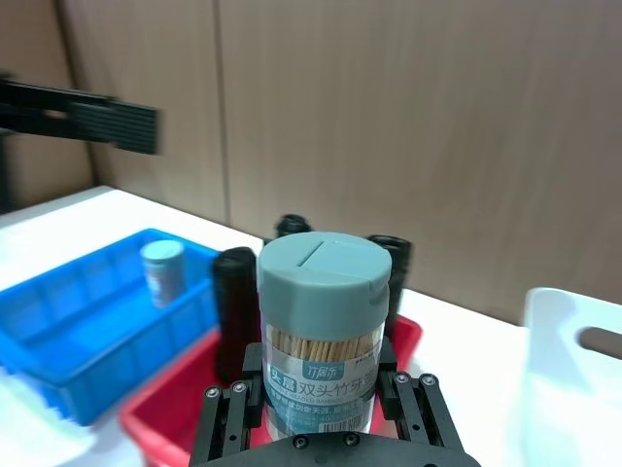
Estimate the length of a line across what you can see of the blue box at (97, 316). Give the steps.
True span ≈ 24.1 cm
Edges: (20, 376), (192, 242)
Apparent span = √((192 − 20)² + (376 − 242)²) = 218 px
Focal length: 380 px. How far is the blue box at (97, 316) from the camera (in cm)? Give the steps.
Depth = focal length × true span ÷ apparent span = 380 × 24.1 ÷ 218 = 42.0 cm
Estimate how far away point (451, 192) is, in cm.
48.6
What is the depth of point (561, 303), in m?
0.376
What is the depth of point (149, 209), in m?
0.767
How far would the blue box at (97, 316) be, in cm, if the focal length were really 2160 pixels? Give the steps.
Depth = focal length × true span ÷ apparent span = 2160 × 24.1 ÷ 218 = 238.8 cm
